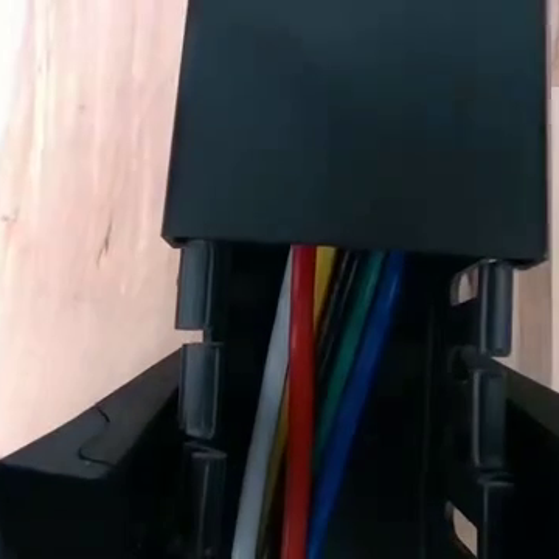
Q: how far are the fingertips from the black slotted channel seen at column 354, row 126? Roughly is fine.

It measures 6 cm.

